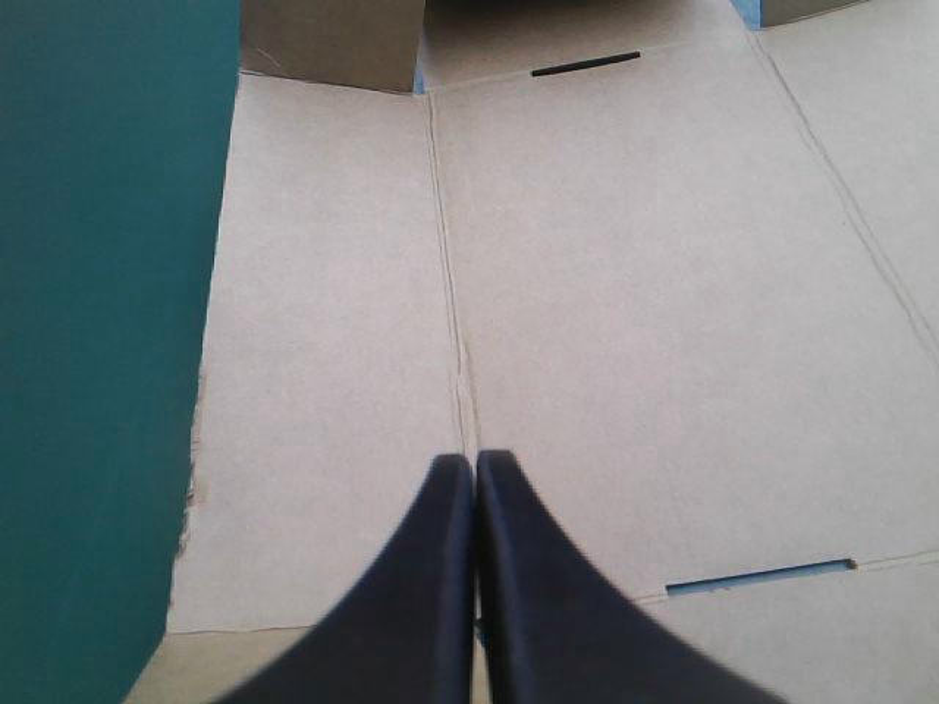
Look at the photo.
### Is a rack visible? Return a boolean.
false

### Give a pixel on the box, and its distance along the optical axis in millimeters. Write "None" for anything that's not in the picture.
<616, 294>, 294 millimetres

